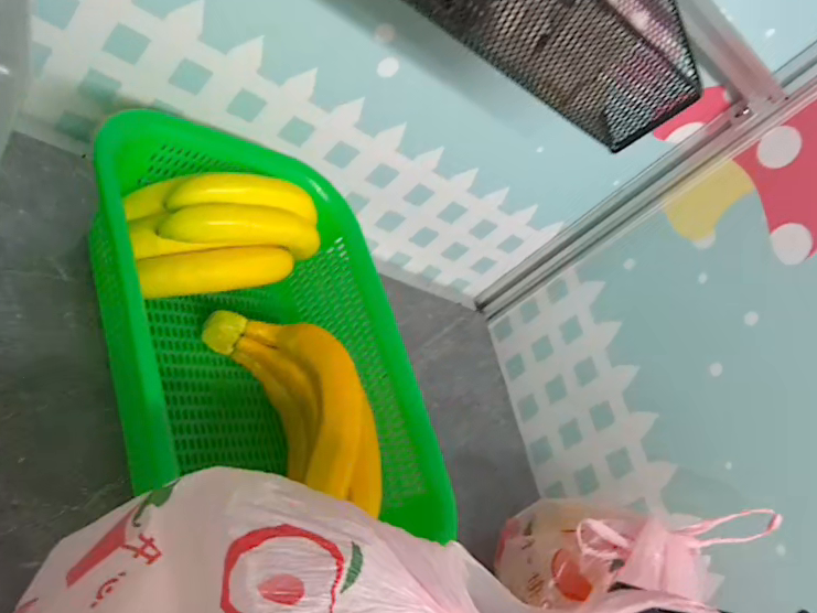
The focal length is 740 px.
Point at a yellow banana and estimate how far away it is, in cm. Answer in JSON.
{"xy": [214, 224], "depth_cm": 58.2}
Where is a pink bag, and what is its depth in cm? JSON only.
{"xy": [567, 546], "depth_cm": 68.3}
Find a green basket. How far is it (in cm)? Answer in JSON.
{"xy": [200, 417], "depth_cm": 59.5}
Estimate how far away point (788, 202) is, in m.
0.83
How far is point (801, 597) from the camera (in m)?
0.74
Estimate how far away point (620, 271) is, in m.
0.97
